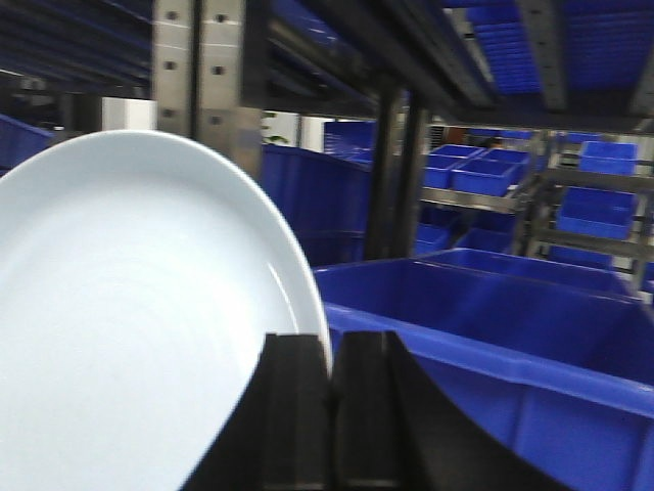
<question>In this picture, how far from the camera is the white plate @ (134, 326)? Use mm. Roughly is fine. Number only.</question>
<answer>200</answer>
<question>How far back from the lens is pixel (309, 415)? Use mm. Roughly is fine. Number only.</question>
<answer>85</answer>
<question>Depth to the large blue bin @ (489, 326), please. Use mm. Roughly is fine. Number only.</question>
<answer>742</answer>
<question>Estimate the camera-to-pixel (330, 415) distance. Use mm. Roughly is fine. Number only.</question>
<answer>87</answer>
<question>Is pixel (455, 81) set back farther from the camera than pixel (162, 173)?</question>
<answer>yes</answer>
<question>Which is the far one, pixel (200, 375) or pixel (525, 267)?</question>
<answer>pixel (525, 267)</answer>
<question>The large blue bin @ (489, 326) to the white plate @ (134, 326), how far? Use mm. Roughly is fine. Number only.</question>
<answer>635</answer>
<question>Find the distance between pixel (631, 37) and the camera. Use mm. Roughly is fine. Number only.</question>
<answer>703</answer>
